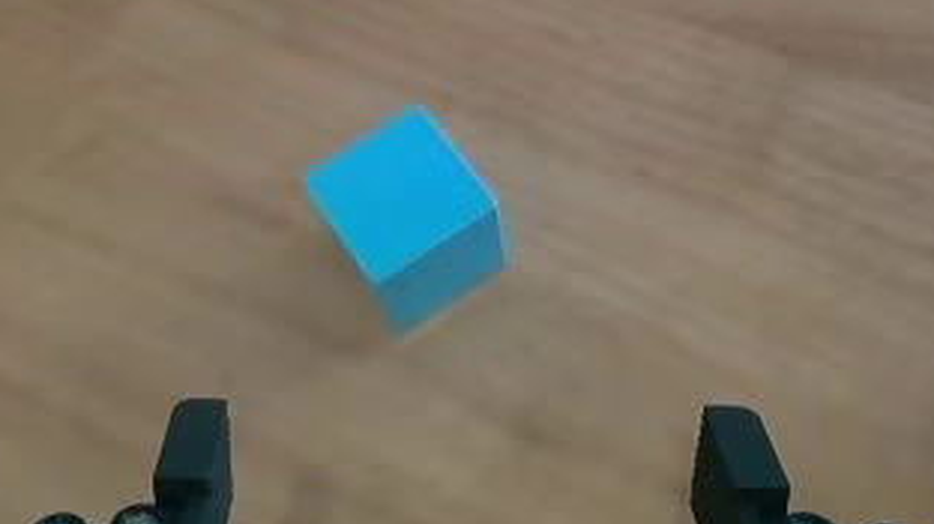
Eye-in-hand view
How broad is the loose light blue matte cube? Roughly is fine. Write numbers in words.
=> three centimetres
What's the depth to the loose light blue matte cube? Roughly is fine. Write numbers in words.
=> twenty-four centimetres
